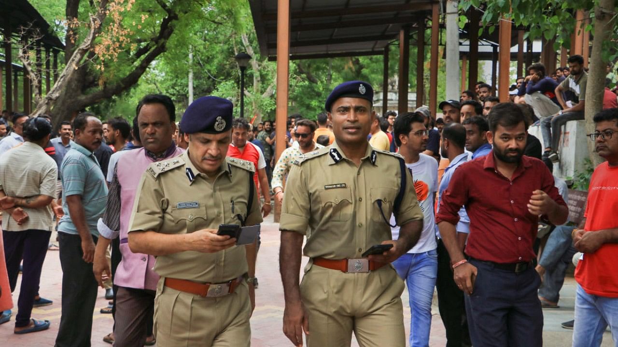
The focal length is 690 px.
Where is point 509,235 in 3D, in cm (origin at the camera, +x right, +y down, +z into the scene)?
(125, 39, 427)

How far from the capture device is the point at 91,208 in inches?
247

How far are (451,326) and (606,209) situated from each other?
6.90 ft

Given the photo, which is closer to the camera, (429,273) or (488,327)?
(488,327)

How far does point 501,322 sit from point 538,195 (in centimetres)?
83

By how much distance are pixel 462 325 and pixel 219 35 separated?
35330 mm

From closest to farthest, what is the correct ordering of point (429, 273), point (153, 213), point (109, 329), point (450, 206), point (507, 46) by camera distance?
1. point (153, 213)
2. point (450, 206)
3. point (429, 273)
4. point (109, 329)
5. point (507, 46)

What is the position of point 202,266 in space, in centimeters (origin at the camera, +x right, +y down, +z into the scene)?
(-58, 51, 372)

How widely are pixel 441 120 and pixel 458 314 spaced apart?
6787mm

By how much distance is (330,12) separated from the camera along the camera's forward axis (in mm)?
18656

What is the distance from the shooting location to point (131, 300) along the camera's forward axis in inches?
178

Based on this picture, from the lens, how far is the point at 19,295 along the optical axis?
7266 mm

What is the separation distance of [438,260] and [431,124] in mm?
6733

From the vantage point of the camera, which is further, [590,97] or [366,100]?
[590,97]

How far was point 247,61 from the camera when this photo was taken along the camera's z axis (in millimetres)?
21969

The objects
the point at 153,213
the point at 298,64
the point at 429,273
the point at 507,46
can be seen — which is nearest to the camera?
the point at 153,213

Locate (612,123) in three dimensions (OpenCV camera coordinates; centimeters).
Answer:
(204, -34, 460)

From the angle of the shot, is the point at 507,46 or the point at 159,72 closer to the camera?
the point at 507,46

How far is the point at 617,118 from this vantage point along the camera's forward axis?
4.59 m

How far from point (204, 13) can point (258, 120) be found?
14713mm

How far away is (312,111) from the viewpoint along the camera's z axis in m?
39.4

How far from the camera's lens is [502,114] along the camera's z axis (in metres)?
4.31

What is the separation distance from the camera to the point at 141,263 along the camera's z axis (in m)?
4.47
